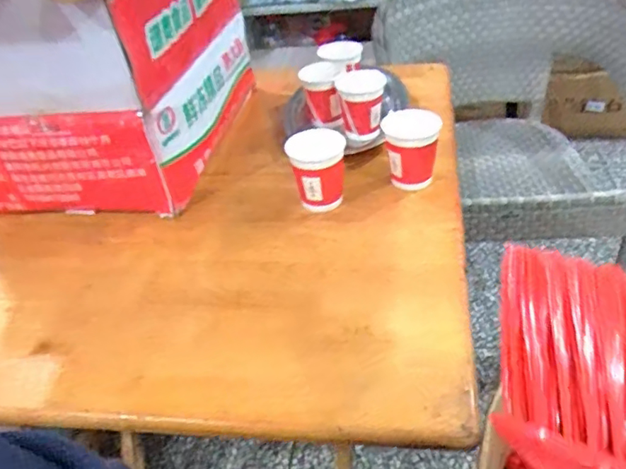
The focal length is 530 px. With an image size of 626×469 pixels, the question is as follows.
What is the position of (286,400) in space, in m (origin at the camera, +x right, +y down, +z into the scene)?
(-0.022, 0.144, 0.463)

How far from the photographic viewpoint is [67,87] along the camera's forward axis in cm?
64.0

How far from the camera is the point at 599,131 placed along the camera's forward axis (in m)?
2.039

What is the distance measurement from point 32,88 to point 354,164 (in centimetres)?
40.7

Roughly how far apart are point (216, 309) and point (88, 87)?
0.304m

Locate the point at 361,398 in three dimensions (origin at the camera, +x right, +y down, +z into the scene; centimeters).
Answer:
(4.2, 14.1, 45.9)

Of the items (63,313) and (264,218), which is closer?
(63,313)

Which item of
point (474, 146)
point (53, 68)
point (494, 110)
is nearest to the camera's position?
point (53, 68)

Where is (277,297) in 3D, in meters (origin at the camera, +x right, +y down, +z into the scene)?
(-0.037, 0.067, 0.567)

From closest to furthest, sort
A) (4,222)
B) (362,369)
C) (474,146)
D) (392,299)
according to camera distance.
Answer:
(362,369) < (392,299) < (4,222) < (474,146)

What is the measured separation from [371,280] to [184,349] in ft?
0.673

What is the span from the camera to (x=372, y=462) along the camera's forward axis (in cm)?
112.6

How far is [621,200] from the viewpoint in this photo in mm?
1100

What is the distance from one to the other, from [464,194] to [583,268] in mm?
892

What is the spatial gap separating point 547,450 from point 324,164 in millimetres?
420

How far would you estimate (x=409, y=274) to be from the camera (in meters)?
0.572

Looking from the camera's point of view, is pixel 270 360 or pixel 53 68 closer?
pixel 270 360

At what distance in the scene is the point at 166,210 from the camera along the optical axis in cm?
70.5

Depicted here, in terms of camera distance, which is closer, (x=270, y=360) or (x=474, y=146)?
(x=270, y=360)

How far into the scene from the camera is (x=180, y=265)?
627mm

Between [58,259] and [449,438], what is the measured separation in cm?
50.3

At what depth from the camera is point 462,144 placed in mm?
1322

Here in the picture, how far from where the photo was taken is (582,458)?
0.849 ft
